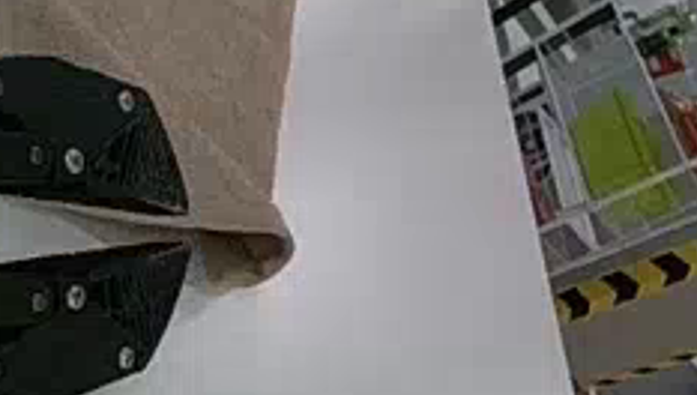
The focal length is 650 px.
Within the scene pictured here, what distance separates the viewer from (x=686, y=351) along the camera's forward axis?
270.7 centimetres

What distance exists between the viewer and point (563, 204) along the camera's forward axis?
2236 millimetres

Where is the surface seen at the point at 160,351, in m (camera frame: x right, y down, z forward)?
(-0.077, 0.064, 0.273)

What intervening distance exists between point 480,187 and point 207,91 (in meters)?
0.366

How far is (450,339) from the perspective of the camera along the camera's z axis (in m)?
0.468

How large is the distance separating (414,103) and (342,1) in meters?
0.111

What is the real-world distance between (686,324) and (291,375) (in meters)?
2.642

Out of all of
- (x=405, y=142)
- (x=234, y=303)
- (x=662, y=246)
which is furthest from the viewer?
(x=662, y=246)

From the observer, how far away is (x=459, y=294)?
511 mm

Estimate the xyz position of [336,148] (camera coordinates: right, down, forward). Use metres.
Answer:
(-0.007, -0.034, 0.460)

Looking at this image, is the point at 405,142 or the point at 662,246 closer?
the point at 405,142

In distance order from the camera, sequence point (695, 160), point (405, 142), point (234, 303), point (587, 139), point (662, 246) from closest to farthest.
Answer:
point (234, 303)
point (405, 142)
point (695, 160)
point (587, 139)
point (662, 246)

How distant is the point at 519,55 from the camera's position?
2350 mm

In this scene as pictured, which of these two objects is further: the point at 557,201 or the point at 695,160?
the point at 557,201

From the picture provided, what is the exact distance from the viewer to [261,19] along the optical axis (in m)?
0.420

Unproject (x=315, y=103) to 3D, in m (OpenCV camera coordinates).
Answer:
(-0.022, -0.066, 0.464)

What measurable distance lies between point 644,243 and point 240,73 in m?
2.158

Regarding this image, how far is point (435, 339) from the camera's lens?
1.476 ft

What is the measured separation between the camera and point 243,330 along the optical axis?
31.4 cm

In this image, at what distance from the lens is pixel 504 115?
0.834 meters

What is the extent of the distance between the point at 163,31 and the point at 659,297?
243.3 centimetres

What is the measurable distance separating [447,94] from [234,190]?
421 mm

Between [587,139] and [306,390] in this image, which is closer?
[306,390]
